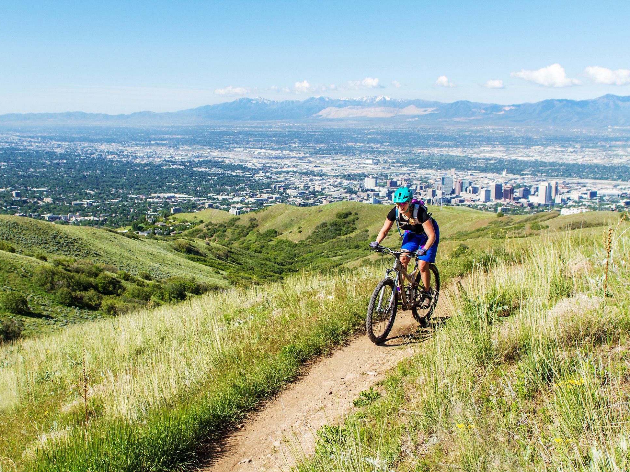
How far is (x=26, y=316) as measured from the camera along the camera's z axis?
1682 cm

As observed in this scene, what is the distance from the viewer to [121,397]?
3714 millimetres

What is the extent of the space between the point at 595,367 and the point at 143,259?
34.5 metres

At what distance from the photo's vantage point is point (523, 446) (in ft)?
7.61

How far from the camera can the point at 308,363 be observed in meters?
4.68

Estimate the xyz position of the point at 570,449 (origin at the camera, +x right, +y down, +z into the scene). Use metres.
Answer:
(1.40, 1.17, 2.16)

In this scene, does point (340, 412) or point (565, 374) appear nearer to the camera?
point (565, 374)

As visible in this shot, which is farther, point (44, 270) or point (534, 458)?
point (44, 270)

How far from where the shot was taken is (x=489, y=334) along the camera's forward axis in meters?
3.56

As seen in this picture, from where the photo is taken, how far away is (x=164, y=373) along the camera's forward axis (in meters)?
4.28

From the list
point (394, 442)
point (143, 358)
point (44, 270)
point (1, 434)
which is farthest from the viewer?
point (44, 270)

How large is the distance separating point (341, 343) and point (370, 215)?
6408cm

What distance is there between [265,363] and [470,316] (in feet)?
7.43

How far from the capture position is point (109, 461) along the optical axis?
2757mm

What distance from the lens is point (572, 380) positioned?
99.4 inches

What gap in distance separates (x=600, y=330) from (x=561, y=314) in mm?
341

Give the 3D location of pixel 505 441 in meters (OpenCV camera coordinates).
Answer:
(1.13, 1.23, 2.36)

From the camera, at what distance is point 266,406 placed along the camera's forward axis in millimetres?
3927

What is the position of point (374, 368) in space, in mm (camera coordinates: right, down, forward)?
(658, 1459, 4348)

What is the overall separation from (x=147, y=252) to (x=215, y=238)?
128 ft

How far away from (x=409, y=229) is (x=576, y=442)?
10.7 ft

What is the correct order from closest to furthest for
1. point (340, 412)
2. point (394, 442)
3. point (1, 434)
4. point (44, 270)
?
point (394, 442)
point (340, 412)
point (1, 434)
point (44, 270)

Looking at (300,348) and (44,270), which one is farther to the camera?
(44,270)
